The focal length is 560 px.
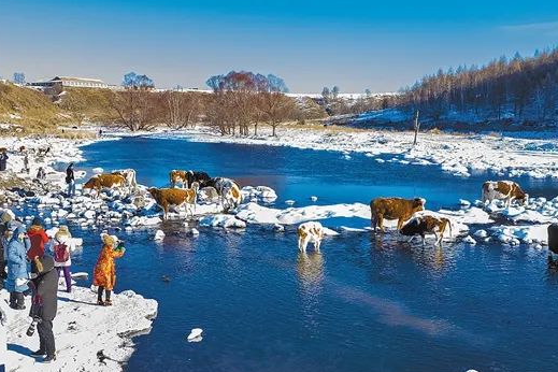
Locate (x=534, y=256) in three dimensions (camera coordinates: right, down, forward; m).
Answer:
(7.33, 2.04, 16.77)

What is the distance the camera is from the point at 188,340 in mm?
9883

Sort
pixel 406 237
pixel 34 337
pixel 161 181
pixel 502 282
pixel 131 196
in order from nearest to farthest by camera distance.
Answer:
pixel 34 337 < pixel 502 282 < pixel 406 237 < pixel 131 196 < pixel 161 181

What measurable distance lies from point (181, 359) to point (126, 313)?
7.26ft

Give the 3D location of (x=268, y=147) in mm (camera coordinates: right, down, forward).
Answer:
(-1271, -4307, 63685)

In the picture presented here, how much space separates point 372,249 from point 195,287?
6.39 meters

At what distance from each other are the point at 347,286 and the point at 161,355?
18.2ft

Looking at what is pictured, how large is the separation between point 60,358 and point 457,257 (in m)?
11.7

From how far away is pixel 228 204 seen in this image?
2391 centimetres

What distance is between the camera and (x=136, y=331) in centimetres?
1010

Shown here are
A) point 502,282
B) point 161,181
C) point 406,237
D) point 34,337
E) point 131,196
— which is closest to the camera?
point 34,337

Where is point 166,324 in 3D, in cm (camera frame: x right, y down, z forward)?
(-217, 266, 1061)

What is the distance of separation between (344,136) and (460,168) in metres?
32.0

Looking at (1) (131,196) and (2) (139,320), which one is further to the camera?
(1) (131,196)

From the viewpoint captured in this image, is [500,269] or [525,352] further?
[500,269]

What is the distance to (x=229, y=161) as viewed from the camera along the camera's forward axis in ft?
157

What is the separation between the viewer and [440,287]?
13579 millimetres

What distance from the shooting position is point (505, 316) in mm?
11759

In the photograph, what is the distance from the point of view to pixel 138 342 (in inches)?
382

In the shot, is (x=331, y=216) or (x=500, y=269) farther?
(x=331, y=216)

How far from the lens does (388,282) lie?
13.9 meters

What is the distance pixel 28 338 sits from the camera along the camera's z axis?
30.5 ft

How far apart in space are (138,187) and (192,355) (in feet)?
64.2
